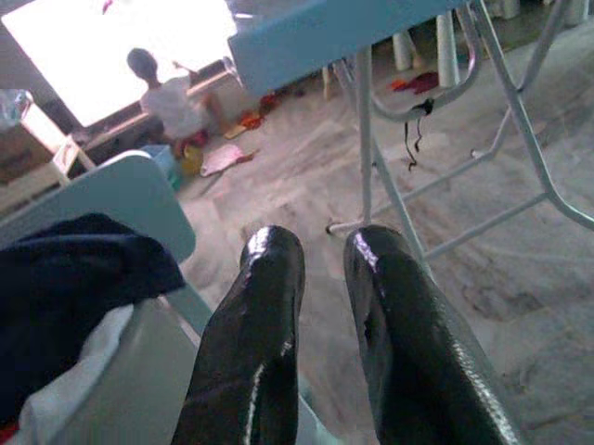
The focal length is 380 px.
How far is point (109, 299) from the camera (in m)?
0.341
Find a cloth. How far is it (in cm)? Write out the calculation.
Pixel: (87, 266)
Edge pixels: (10, 246), (84, 338)
Span in the image = sqrt((84 - 10)**2 + (338 - 246)**2) = 118 px
Actual span ~ 11.2 cm
Distance from the camera = focal length * actual span / span in the image = 380 * 11.2 / 118 = 36.1 cm
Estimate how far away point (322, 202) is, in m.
1.409
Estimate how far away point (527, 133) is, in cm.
83.9
